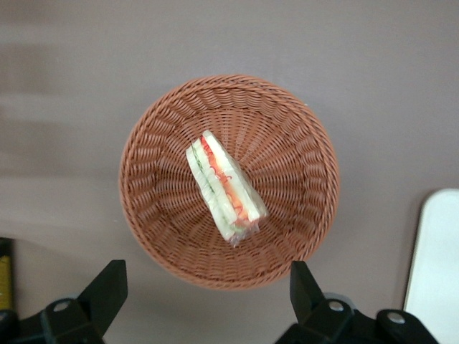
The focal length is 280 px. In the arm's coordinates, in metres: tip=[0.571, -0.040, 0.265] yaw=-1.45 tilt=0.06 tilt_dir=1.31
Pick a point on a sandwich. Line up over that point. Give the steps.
Sandwich: pixel (224, 188)
Where the gripper would land: (226, 203)
Gap right in the picture ≈ -0.003 m
Gap up in the picture ≈ 0.015 m
Picture right, in the arm's axes = (cos(yaw), sin(yaw)) = (cos(-1.45), sin(-1.45)) = (0.121, -0.993)
Picture up, in the arm's axes = (-sin(yaw), cos(yaw)) = (0.993, 0.121)
Move = gap right × picture right + gap up × picture up = -0.003 × (0.121, -0.993) + 0.015 × (0.993, 0.121) = (0.015, 0.005) m
Goal = tip + move = (0.571, -0.040) + (0.015, 0.005) = (0.586, -0.035) m
Distance to move = √(0.015² + 0.005²) = 0.016 m
Lined up to begin with (within 0.02 m)? 0.016 < 0.02, so yes
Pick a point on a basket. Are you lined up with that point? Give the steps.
Basket: pixel (301, 173)
Where the gripper would land: (226, 203)
Gap right in the picture ≈ 0.103 m
Gap up in the picture ≈ 0.020 m
Picture right, in the arm's axes = (cos(yaw), sin(yaw)) = (cos(-1.45), sin(-1.45)) = (0.121, -0.993)
Picture up, in the arm's axes = (-sin(yaw), cos(yaw)) = (0.993, 0.121)
Move = gap right × picture right + gap up × picture up = 0.103 × (0.121, -0.993) + 0.020 × (0.993, 0.121) = (0.032, -0.100) m
Goal = tip + move = (0.571, -0.040) + (0.032, -0.100) = (0.603, -0.140) m
Distance to move = √(0.032² + (-0.100)²) = 0.105 m
Lined up (within 0.02 m)? 0.105 ≥ 0.02, so no
